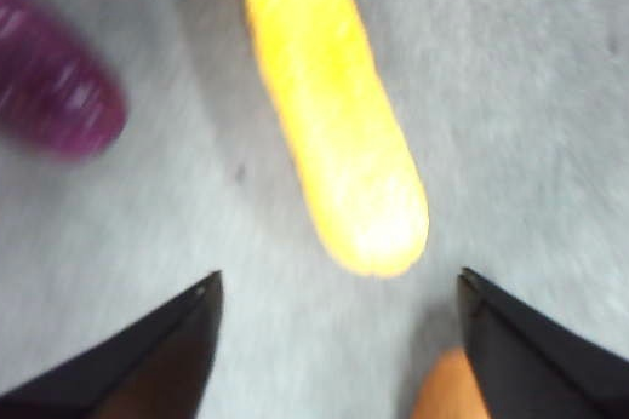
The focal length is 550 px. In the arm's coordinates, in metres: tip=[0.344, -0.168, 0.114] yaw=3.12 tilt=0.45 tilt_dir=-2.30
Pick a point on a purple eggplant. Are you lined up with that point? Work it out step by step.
Purple eggplant: pixel (15, 58)
Going straight down, the gripper lands at: (268, 238)
Gap right in the picture ≈ -0.082 m
Gap up in the picture ≈ 0.062 m
Picture right, in the arm's axes = (cos(yaw), sin(yaw)) = (cos(3.12), sin(3.12)) = (-1.000, 0.022)
Picture up, in the arm's axes = (-sin(yaw), cos(yaw)) = (-0.022, -1.000)
Move = gap right × picture right + gap up × picture up = -0.082 × (-1.000, 0.022) + 0.062 × (-0.022, -1.000) = (0.081, -0.064) m
Target = tip + move = (0.344, -0.168) + (0.081, -0.064) = (0.425, -0.232) m
Length of the move = √(0.081² + (-0.064)²) = 0.103 m
Lined up (within 0.02 m)? 0.103 ≥ 0.02, so no
